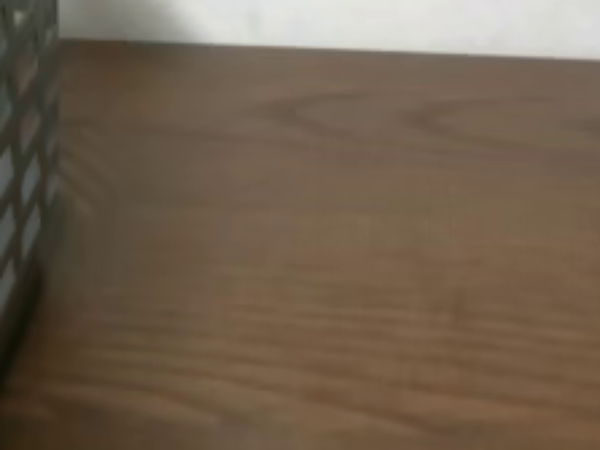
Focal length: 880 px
Query: From where this photo was taken, how far away is the point at (348, 389) (m)?
Result: 0.345
Query: Taking 0.4 meters as the threshold, is the point at (399, 47) beyond it from the camera? (Y/N)
Result: Y.
Query: Where along the depth axis is the point at (353, 305), counting from the camera (m)?
Result: 0.387
Query: For this image, is the camera closer to the point at (482, 111) or not, when compared with the point at (423, 448)? (Y/N)
Result: N.
